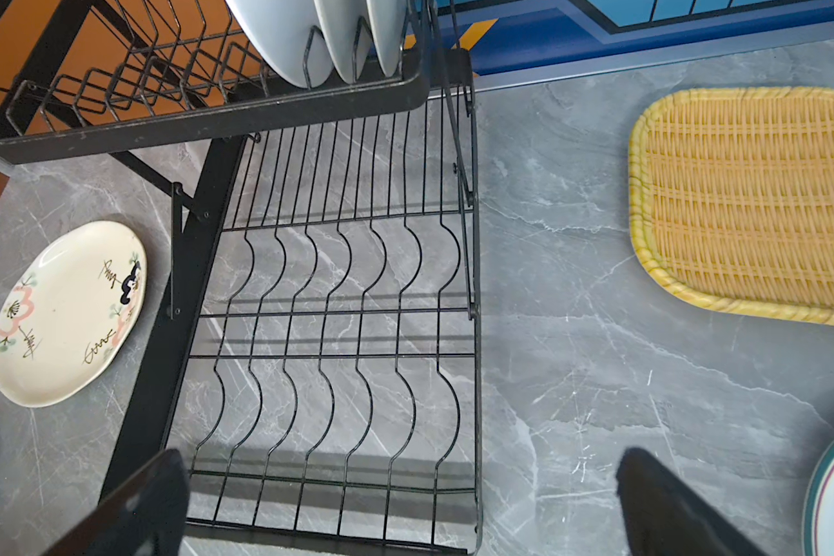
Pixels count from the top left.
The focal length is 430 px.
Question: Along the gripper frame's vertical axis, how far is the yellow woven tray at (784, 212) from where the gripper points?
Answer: 63 mm down

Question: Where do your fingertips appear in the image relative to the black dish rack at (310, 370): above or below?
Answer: below

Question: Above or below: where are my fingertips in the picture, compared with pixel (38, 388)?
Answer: below

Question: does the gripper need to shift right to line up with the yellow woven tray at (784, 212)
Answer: yep

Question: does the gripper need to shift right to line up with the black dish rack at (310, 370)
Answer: nope

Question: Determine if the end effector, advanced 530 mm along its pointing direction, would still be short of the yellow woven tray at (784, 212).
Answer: nope

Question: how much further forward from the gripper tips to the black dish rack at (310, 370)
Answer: roughly 247 mm

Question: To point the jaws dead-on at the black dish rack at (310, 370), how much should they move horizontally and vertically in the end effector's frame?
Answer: 90 mm left, 208 mm down

